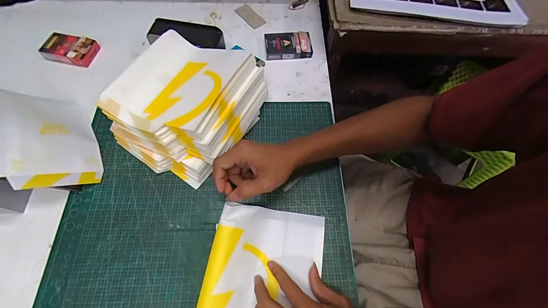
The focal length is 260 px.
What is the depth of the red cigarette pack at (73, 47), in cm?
54.0
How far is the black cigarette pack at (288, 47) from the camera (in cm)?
56.4
